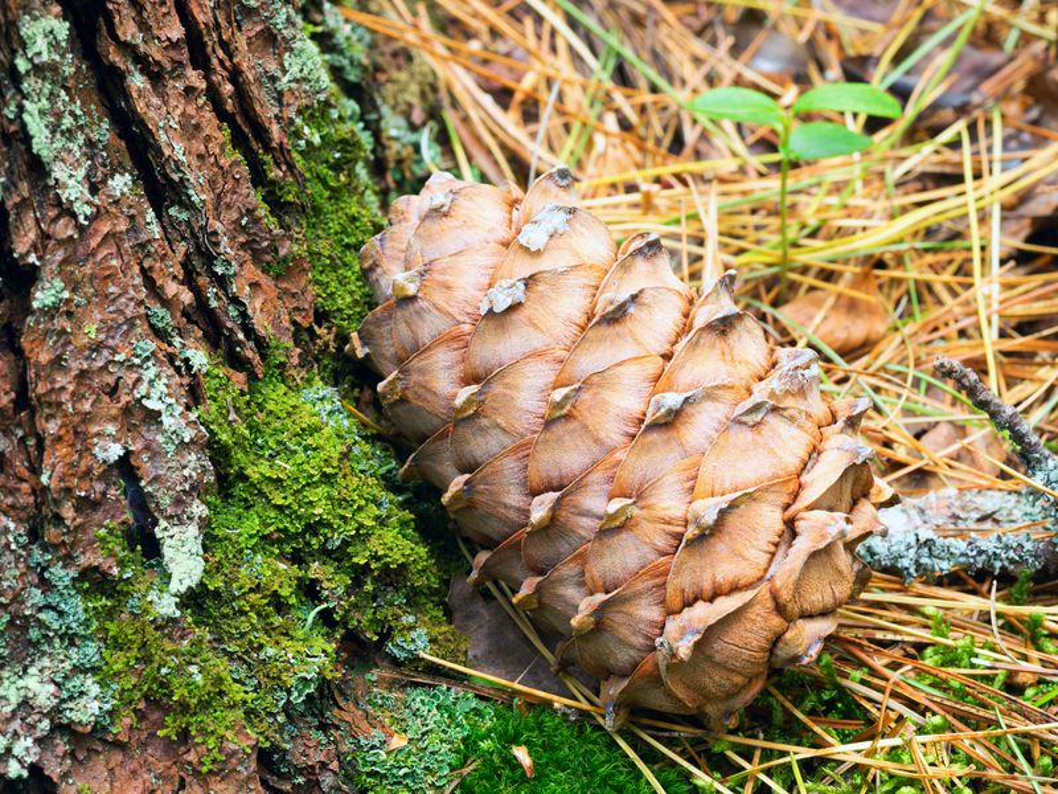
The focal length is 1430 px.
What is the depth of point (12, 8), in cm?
19.3
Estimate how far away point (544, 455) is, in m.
0.215
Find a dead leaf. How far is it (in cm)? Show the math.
Pixel: (497, 639)
Edges: (448, 590), (554, 692)
Span in the image = sqrt((554 - 448)^2 + (692 - 590)^2) = 147 px
True span ≈ 2.4 cm
Depth = focal length * true span / span in the image = 1430 * 2.4 / 147 = 23.3 cm
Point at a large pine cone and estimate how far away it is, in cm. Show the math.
Pixel: (619, 442)
Edges: (397, 204), (810, 657)
Span in the image = sqrt((810 - 397)^2 + (657 - 204)^2) = 613 px
True span ≈ 9.2 cm
Depth = focal length * true span / span in the image = 1430 * 9.2 / 613 = 21.5 cm
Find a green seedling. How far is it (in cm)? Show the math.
Pixel: (800, 131)
Edges: (700, 115), (898, 115)
Span in the image = 898 - 700 = 198 px
True span ≈ 3.8 cm
Depth = focal length * true span / span in the image = 1430 * 3.8 / 198 = 27.4 cm
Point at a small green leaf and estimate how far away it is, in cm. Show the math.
Pixel: (849, 99)
Edges: (798, 98), (899, 103)
Span in the image = sqrt((899 - 798)^2 + (103 - 98)^2) = 101 px
True span ≈ 1.9 cm
Depth = focal length * true span / span in the image = 1430 * 1.9 / 101 = 26.9 cm
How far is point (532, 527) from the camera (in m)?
0.214
